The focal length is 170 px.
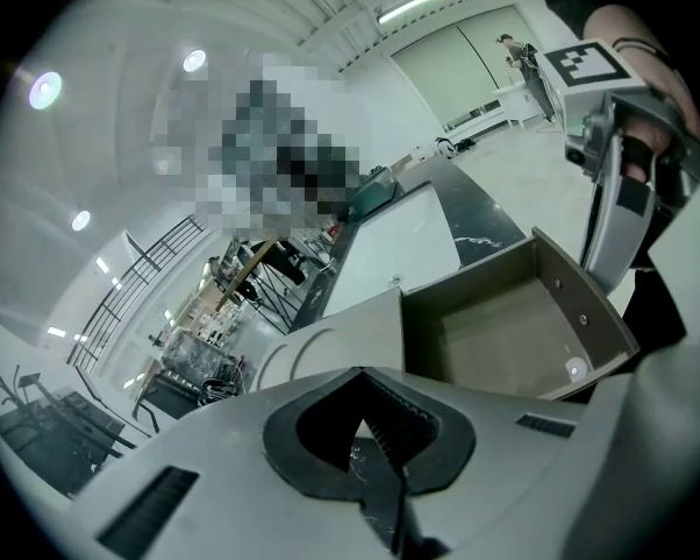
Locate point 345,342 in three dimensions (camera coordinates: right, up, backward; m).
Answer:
(-0.004, -0.055, -0.147)

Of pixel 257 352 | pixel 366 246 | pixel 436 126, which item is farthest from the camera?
pixel 436 126

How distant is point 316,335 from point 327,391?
115 millimetres

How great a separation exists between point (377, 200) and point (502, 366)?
0.600 m

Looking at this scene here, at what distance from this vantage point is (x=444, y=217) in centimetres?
29.9

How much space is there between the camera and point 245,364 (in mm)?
2087

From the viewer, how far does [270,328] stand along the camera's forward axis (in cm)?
241.0

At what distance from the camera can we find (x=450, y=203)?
0.999 ft

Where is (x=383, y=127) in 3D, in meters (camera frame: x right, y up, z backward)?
(0.692, 3.309, -3.032)

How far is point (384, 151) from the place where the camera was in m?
3.423

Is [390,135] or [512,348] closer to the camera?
[512,348]

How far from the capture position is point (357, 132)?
3185mm

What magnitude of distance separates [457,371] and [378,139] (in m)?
4.509

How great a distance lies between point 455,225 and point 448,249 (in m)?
0.054

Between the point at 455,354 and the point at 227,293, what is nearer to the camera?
the point at 455,354

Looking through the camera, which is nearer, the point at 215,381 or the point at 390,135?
the point at 215,381

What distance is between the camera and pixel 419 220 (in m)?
0.360

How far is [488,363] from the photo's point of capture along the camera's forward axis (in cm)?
11.3

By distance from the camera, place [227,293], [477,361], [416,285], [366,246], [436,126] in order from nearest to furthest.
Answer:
[477,361], [416,285], [366,246], [227,293], [436,126]

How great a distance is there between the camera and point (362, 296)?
1.060 feet

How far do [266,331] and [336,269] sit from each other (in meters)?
2.441

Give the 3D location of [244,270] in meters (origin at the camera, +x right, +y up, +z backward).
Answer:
(-0.431, 0.038, -0.656)

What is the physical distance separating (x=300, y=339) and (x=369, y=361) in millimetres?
114
